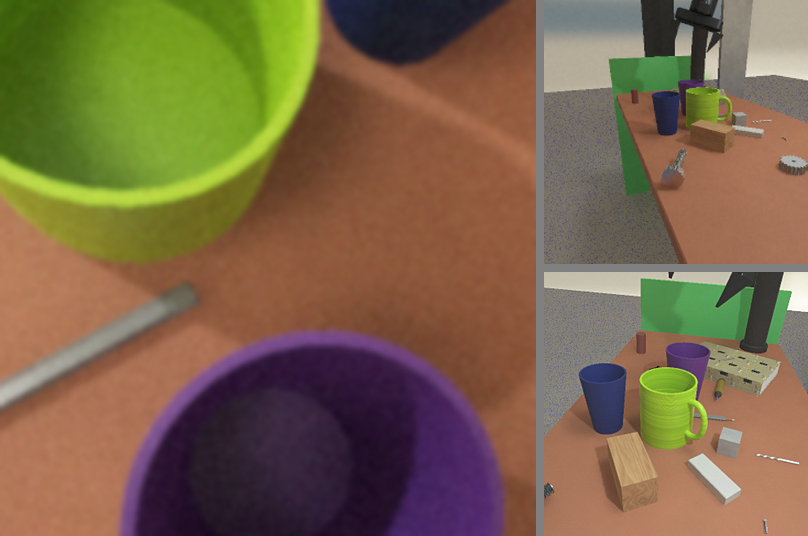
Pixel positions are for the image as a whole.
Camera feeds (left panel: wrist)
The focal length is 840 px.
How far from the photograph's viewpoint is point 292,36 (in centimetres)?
22.9

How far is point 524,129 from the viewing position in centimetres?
32.3

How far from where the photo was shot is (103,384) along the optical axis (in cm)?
29.7

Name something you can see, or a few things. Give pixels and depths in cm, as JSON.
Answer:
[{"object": "pencil", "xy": [36, 377], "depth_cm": 28.7}, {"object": "mug", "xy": [72, 4], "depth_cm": 30.6}, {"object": "cup", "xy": [311, 524], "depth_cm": 29.4}]

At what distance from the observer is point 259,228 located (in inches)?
12.13
